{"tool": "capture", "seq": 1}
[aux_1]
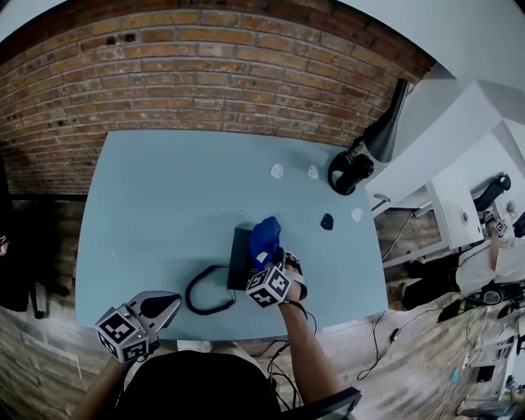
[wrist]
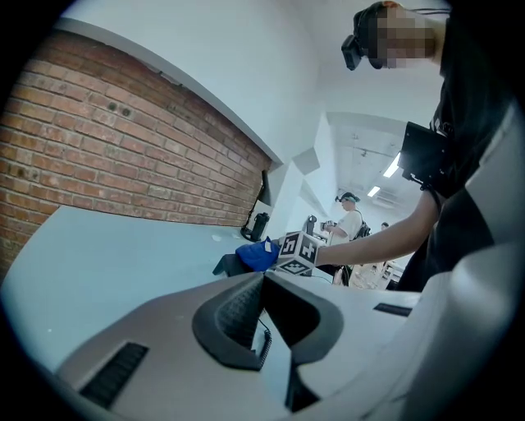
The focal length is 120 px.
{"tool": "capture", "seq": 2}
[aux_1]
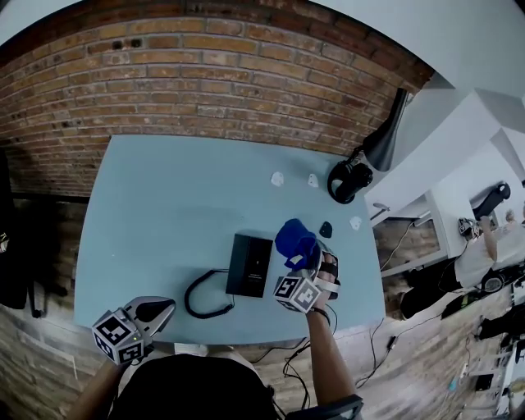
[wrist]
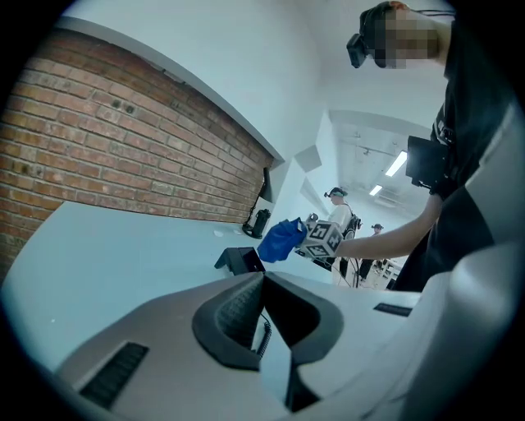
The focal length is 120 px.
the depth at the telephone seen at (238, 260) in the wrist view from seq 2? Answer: The camera is 34.9 cm from the telephone seen at (238, 260) in the wrist view from seq 2.
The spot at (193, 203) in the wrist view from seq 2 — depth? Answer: Roughly 69.2 cm from the viewpoint.
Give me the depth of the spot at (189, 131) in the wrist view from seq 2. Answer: It's 52.5 cm away.
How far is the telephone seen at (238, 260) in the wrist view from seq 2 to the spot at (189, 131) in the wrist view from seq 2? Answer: They're about 66.0 cm apart.
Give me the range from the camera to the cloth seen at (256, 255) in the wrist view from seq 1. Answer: 32.4 cm or so.
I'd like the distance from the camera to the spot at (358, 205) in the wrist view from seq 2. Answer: About 468.8 cm.
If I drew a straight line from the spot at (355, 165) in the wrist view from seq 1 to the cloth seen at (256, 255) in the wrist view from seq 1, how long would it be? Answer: My estimate is 446.1 cm.
